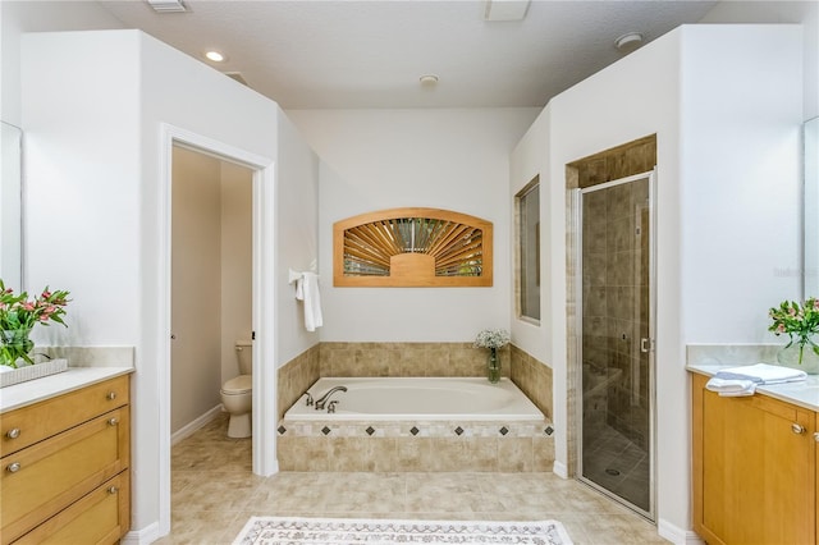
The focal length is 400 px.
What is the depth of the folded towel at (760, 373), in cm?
164.4
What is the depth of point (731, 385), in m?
1.599
